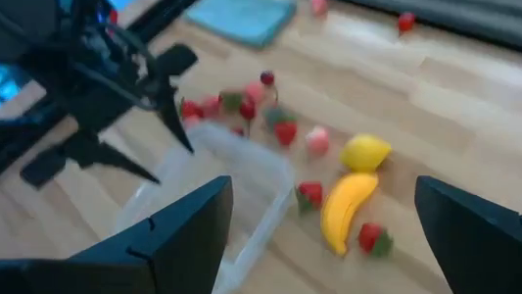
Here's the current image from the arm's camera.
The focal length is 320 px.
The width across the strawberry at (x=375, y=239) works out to 0.036 m.
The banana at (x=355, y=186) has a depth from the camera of 0.365 m.
